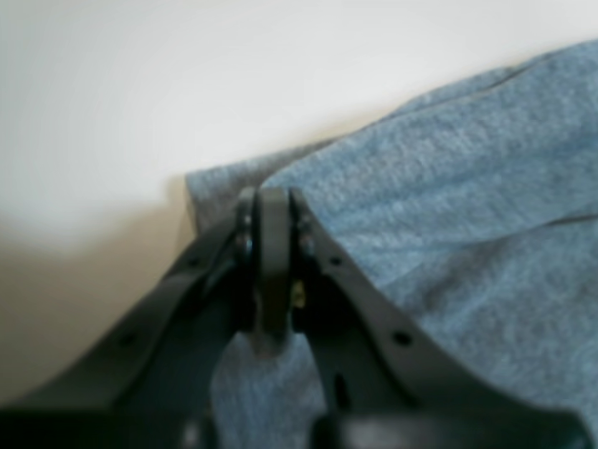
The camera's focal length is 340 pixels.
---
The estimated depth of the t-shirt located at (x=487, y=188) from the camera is 17 cm.
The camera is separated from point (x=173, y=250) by 18 cm.
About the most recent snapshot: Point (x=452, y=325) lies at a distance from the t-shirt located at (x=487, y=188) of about 7 cm.
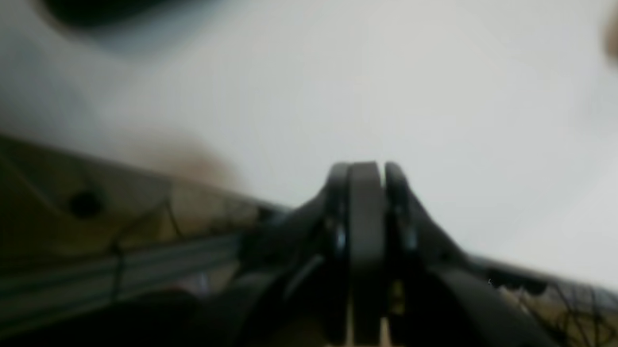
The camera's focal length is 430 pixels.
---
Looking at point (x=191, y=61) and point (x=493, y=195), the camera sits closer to point (x=493, y=195).
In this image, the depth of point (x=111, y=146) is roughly 26 cm.
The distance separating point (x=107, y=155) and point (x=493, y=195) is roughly 21 cm.
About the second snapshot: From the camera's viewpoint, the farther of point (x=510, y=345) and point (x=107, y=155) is point (x=107, y=155).
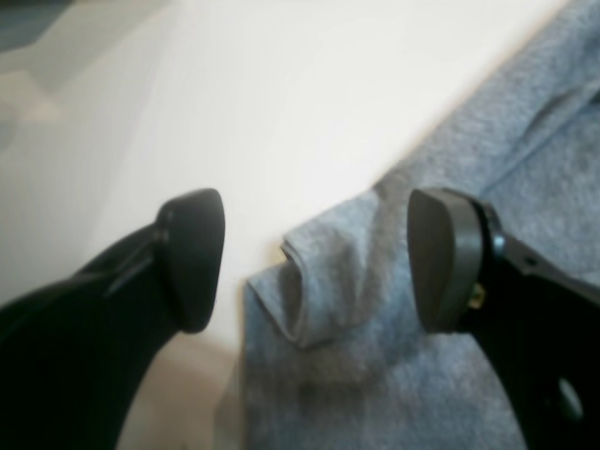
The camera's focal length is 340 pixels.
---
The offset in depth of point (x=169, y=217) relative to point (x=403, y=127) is -13 cm.
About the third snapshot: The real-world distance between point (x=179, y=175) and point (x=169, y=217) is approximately 20 cm.
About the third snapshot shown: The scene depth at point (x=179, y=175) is 27 cm.
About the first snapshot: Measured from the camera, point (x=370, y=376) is 6 cm away.
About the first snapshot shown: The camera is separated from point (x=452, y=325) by 18 cm.
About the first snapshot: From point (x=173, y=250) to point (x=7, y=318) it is 10 cm.
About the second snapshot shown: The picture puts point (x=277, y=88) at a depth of 22 cm.
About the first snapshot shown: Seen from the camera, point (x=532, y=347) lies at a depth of 18 cm.
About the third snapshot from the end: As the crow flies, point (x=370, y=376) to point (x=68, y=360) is 19 cm.
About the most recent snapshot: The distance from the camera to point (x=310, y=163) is 23 cm.
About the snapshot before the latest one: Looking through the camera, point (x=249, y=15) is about 23 cm away.
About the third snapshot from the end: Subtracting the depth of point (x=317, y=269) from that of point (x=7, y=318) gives 9 cm.
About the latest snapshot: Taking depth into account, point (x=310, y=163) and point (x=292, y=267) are 7 cm apart.
